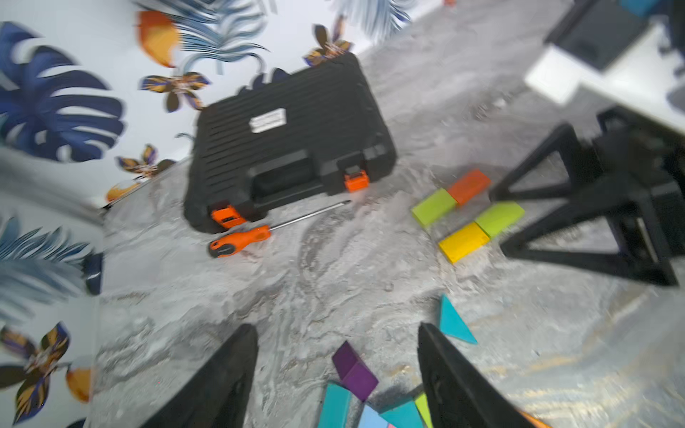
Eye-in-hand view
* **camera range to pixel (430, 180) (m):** 0.406
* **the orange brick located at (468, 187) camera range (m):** 0.370
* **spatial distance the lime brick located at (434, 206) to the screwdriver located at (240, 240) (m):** 0.322
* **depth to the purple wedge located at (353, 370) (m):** 0.285
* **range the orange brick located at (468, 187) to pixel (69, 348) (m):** 0.727
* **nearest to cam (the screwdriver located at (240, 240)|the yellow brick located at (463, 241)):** yellow brick
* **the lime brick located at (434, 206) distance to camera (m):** 0.368
